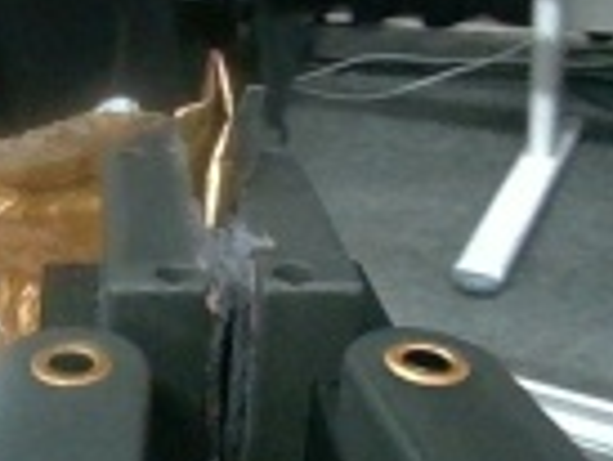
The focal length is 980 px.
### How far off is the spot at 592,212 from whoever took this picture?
167.3 centimeters

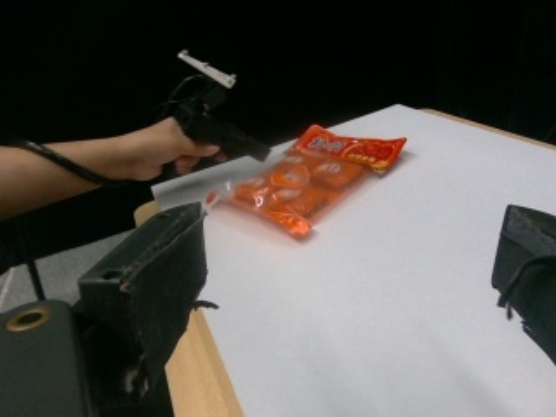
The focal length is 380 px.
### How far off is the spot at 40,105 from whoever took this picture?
110.8 centimeters

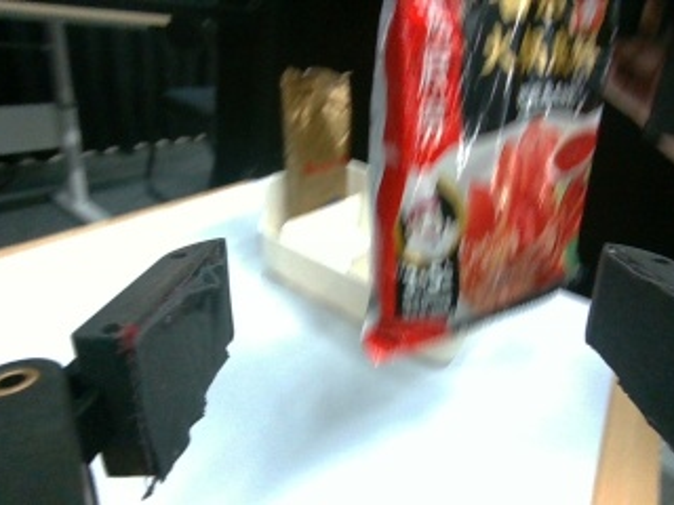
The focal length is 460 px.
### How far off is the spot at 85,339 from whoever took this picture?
6.2 centimeters

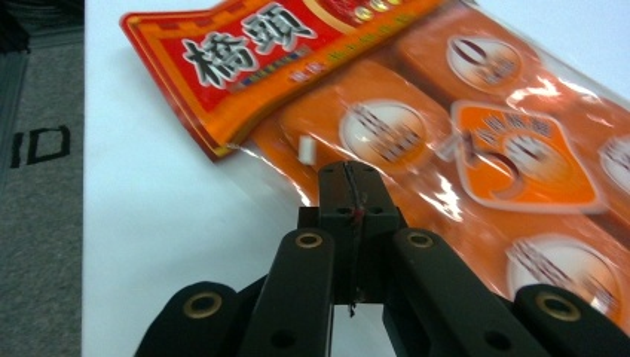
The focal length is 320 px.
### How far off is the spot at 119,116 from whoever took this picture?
15.5 centimeters

